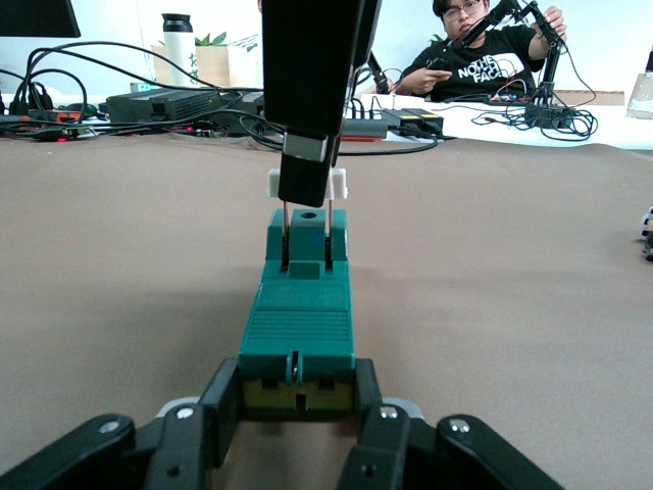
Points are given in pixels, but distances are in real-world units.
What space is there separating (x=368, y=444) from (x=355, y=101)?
80.3 centimetres

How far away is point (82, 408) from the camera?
155mm

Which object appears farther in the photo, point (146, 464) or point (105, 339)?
point (105, 339)

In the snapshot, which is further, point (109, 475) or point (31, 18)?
point (31, 18)

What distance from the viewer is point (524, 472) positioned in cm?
9.1

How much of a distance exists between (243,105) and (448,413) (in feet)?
2.03

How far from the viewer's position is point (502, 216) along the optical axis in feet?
1.13

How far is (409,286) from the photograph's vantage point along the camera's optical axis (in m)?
0.24

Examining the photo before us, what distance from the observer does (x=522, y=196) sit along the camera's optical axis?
394mm

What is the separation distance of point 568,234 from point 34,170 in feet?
1.82

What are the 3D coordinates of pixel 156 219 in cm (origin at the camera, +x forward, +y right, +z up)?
(32.8, -14.4, 2.4)

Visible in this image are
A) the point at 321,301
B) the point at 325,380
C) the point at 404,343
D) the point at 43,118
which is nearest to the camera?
the point at 325,380

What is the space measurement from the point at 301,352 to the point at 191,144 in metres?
0.52

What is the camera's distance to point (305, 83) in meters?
0.14

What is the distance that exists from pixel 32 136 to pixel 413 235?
2.021ft

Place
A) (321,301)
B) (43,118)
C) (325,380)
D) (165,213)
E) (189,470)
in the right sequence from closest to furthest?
1. (189,470)
2. (325,380)
3. (321,301)
4. (165,213)
5. (43,118)

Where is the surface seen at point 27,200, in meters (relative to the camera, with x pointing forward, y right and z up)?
(0.366, -0.283, 0.046)

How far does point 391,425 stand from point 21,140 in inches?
28.59

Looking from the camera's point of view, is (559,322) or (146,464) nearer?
(146,464)

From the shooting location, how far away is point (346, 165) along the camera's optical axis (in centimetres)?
49.2

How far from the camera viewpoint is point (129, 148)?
0.56 meters

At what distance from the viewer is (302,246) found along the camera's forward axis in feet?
0.65

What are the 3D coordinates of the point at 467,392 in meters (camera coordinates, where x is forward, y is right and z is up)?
(0.164, 0.058, -0.060)
